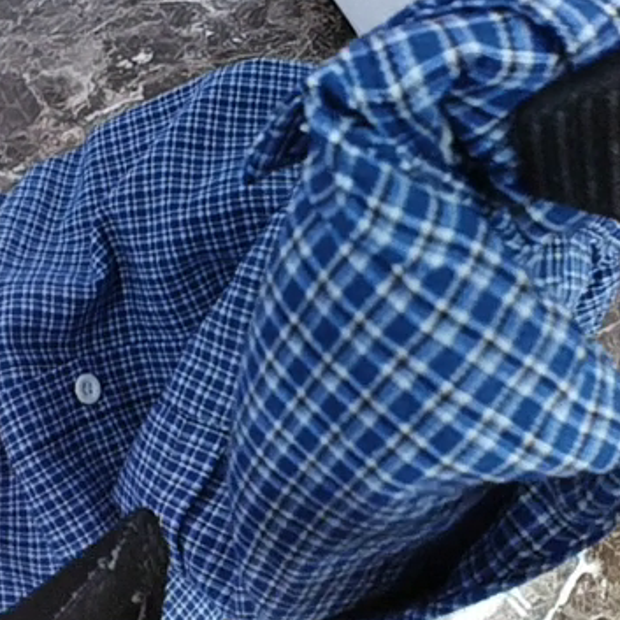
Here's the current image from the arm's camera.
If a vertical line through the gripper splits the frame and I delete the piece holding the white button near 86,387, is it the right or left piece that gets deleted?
left
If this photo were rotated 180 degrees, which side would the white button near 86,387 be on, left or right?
right
